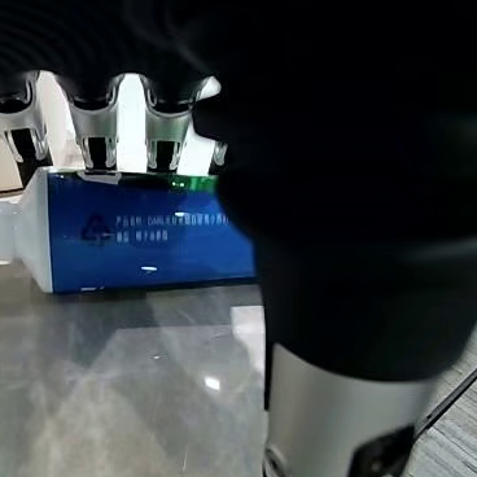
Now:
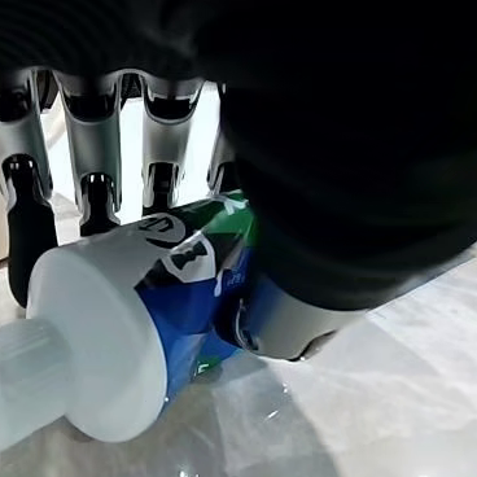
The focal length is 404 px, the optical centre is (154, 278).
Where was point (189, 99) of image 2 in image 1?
on the gripper
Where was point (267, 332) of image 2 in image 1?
moved
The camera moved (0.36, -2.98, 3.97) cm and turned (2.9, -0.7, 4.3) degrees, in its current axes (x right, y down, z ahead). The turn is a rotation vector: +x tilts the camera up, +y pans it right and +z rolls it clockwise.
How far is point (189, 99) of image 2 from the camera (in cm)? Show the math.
In image 1: it moves with the camera, so can't triangulate
Depth by eye ~ 12.8 cm
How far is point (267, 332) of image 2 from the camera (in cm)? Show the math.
In image 1: it moved, so can't triangulate
Depth by eye ~ 11.1 cm
